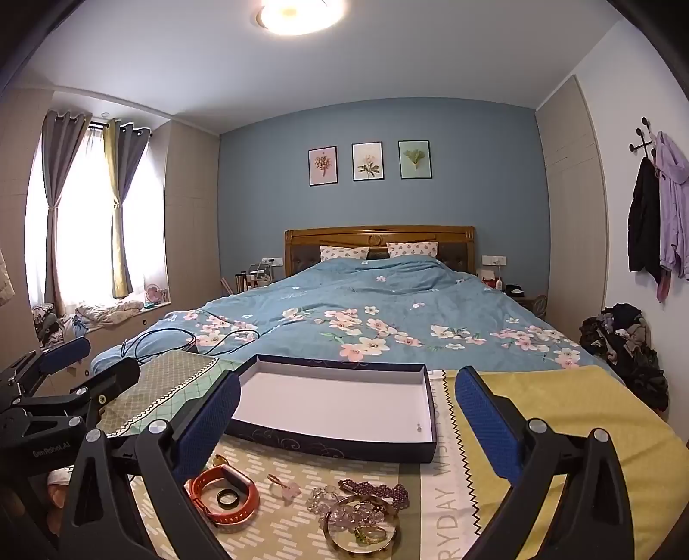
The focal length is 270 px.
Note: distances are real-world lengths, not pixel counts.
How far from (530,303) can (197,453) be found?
8.986 ft

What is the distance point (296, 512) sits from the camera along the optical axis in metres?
0.177

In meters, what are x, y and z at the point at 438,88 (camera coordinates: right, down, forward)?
(0.866, -1.977, 1.789)

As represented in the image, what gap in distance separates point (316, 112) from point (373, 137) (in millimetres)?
711

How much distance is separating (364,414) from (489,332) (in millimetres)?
711

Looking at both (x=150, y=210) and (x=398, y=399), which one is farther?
(x=150, y=210)

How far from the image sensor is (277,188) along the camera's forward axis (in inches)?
100.39

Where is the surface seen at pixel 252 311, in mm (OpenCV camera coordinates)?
(-470, 64, 1268)

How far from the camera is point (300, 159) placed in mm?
2430

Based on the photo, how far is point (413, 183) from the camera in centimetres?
223.7

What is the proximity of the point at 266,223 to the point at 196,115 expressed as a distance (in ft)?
4.918

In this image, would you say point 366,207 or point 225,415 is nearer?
point 225,415

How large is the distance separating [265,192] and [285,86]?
3.853 ft

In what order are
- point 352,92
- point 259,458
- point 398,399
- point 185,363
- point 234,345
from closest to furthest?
point 259,458 → point 398,399 → point 185,363 → point 234,345 → point 352,92

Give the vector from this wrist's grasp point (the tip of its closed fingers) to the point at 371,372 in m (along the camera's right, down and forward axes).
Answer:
(0.040, 0.083, 0.288)

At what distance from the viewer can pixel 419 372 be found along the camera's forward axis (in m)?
0.403

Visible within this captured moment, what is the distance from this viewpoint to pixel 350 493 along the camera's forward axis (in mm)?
203

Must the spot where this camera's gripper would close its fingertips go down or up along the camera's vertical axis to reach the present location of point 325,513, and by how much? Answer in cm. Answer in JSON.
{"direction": "down", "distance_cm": 15.5}

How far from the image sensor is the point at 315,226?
8.334ft

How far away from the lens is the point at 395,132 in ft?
7.089

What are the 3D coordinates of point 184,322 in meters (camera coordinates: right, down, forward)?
(-0.709, 0.103, 1.002)

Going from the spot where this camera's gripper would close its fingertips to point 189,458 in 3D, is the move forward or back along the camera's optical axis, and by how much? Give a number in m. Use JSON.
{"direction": "back", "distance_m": 0.071}

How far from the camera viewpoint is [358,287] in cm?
152.4

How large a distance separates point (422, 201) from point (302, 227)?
1.200 metres

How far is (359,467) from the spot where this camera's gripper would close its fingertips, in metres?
0.178

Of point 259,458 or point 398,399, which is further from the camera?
point 398,399

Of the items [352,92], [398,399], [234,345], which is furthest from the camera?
[352,92]
